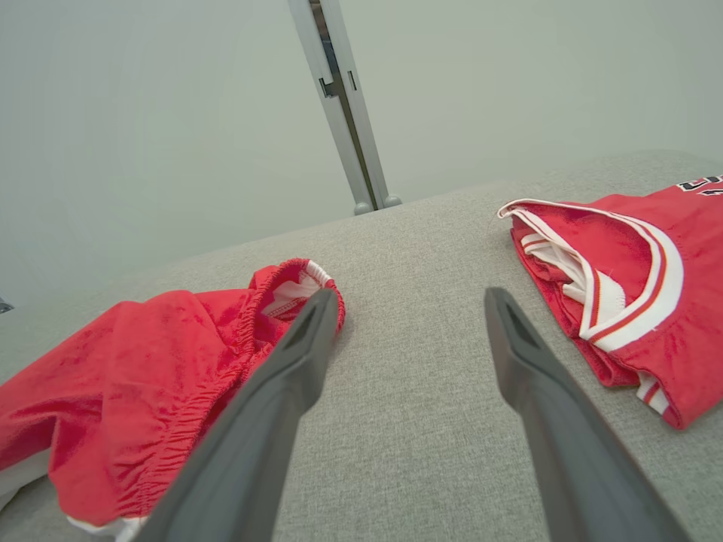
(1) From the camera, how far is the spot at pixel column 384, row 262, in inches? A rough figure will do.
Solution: Roughly 14 inches
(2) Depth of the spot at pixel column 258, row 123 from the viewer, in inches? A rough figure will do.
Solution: Roughly 30 inches
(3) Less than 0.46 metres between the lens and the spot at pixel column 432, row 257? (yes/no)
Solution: Yes
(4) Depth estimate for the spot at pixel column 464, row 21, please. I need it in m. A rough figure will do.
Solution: Roughly 0.65 metres
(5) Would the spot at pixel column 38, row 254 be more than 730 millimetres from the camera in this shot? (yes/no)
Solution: Yes
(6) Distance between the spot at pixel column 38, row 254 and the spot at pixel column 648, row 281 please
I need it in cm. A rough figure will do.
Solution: Roughly 121 centimetres
